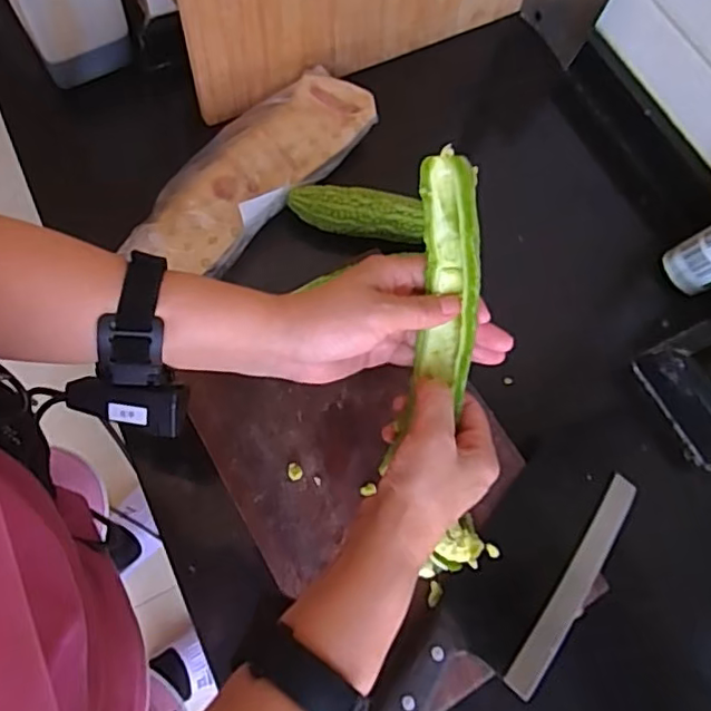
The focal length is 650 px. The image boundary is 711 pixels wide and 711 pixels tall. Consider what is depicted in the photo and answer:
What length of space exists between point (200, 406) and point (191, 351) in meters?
0.165

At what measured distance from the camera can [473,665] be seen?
495 mm

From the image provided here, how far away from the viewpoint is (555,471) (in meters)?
0.760

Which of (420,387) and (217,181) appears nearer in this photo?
(420,387)

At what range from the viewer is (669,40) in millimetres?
611

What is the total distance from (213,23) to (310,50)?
0.111 meters

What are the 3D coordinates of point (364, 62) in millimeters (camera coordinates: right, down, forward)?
(10, -311, 661)

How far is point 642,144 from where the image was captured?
2.210 ft

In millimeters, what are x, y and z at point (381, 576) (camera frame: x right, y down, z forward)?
(12, 111, 353)

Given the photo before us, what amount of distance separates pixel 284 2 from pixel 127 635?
20.08 inches

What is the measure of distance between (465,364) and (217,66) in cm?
37.3

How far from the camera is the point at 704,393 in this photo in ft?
1.860

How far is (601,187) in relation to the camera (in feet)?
2.394

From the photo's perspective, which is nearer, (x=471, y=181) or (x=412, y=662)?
(x=471, y=181)

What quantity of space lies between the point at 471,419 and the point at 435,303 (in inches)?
3.16

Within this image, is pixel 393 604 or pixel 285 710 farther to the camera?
pixel 393 604

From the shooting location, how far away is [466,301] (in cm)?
39.1

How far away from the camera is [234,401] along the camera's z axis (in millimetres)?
527

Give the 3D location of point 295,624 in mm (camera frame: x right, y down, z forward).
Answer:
(-32, 136, 352)

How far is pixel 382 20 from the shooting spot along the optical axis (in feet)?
2.052

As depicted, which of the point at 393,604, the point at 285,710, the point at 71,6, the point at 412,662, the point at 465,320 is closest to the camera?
the point at 285,710

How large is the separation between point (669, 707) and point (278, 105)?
0.891 m

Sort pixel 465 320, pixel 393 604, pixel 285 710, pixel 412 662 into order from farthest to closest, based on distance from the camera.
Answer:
pixel 412 662 → pixel 465 320 → pixel 393 604 → pixel 285 710
